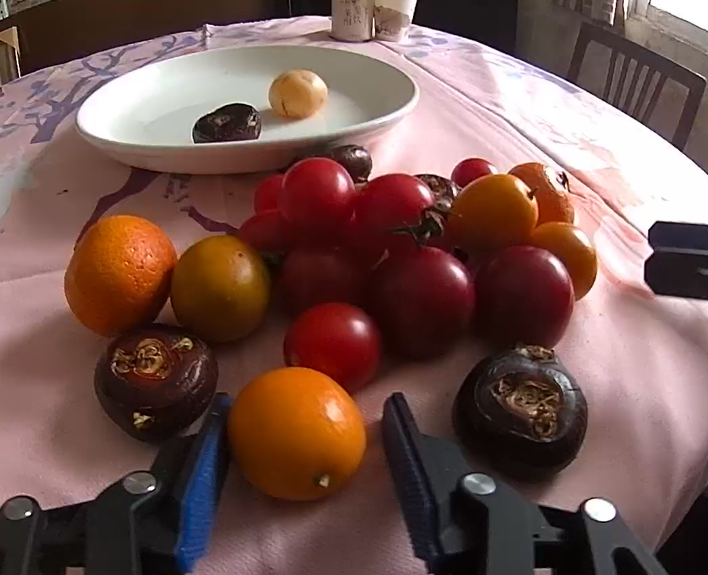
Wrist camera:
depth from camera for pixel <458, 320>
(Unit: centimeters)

13.7 centimeters, roughly.

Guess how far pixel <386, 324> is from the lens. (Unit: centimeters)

Its depth is about 14.0 centimeters.

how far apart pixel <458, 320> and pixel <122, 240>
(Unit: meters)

Estimated: 0.116 meters.

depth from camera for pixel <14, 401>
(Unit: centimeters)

Approximately 11.5 centimeters.

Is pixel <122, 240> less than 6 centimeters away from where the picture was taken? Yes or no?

no

